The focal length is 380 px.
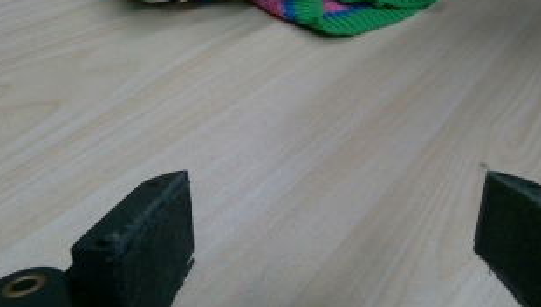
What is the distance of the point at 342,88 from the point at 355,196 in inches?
2.67

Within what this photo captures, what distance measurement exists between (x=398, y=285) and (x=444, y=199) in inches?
1.98

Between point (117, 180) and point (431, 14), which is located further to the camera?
point (431, 14)

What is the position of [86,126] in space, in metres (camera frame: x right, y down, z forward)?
(-0.077, -0.011, 0.167)

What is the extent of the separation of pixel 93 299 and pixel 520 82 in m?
0.259

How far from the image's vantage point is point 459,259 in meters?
0.150

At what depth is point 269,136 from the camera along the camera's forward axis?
0.177 meters

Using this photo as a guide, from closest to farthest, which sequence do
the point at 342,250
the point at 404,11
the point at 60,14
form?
1. the point at 342,250
2. the point at 60,14
3. the point at 404,11

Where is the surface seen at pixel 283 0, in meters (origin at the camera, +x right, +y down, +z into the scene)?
(0.009, -0.092, 0.232)

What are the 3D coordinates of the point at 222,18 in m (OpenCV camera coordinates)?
(-0.027, -0.078, 0.225)

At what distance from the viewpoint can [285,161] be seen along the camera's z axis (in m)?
0.169

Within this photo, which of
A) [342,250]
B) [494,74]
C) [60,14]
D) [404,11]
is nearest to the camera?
[342,250]

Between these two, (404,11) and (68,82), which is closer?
(68,82)

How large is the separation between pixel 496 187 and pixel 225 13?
0.620 feet

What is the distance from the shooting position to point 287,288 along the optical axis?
0.443 ft

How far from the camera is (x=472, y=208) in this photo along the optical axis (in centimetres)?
16.6

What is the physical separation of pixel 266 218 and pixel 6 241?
0.090 m

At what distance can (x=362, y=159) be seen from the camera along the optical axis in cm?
17.5

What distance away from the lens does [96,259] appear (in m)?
0.064

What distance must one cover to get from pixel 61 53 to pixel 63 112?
38 mm

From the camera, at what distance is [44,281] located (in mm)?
65

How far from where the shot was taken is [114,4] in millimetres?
219
